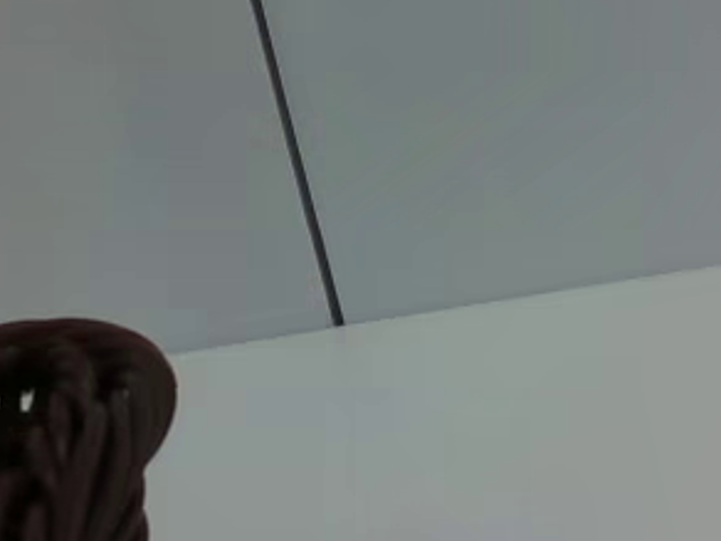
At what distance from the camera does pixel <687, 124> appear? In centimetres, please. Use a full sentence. In camera coordinates, pixel <687, 124> has a depth of 52.9 cm.
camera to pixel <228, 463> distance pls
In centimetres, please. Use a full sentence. The distance between the lens and pixel <228, 463> is 50.6 cm.
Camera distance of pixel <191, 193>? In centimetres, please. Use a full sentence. The photo places pixel <191, 193> at a depth of 56.0 cm.
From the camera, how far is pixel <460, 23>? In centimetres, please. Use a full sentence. Along the camera's viewing axis, pixel <460, 23> is 52.0 cm out.
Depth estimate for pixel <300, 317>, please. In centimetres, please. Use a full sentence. The distance between the lens and pixel <300, 317> is 58.1 cm.
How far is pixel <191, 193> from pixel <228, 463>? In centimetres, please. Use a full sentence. The 3D distance between pixel <191, 193> and pixel <228, 463> comes to 11.0 cm.
